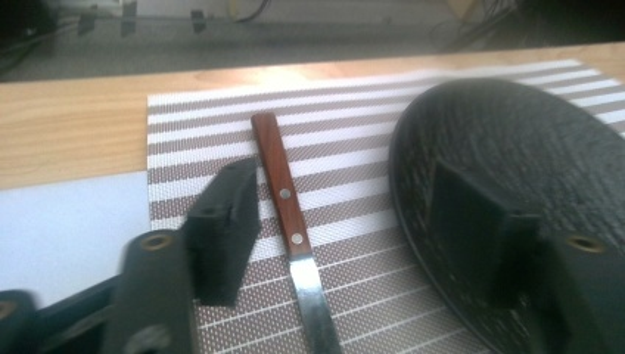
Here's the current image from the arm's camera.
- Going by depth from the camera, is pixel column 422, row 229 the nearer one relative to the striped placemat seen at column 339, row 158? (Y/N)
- Y
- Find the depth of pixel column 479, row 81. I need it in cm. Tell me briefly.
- The depth is 24.0 centimeters.
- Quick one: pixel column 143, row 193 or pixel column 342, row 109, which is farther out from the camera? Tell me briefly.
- I think pixel column 342, row 109.
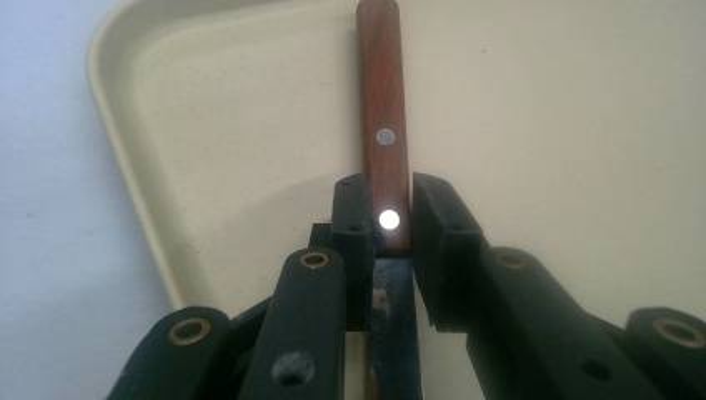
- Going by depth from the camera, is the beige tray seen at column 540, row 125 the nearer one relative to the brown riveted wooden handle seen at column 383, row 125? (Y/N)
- N
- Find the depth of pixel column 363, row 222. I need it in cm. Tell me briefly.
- The depth is 8.0 centimeters.
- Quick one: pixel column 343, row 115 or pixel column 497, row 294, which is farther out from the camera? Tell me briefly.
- I think pixel column 343, row 115.
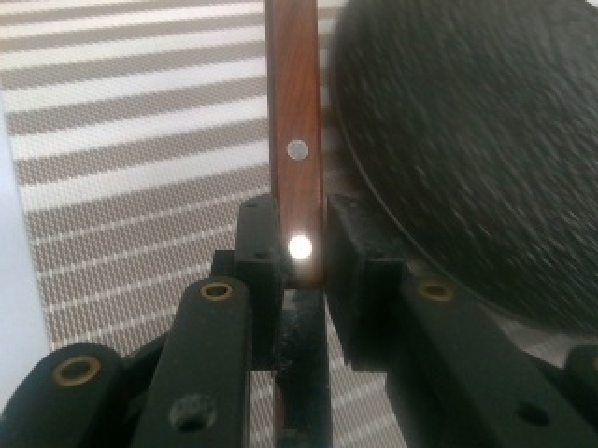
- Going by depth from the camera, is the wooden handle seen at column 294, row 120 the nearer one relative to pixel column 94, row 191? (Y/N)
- Y
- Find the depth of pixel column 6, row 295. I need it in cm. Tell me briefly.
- The depth is 12.9 centimeters.
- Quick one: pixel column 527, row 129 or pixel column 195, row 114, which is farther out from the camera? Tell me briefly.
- I think pixel column 527, row 129.
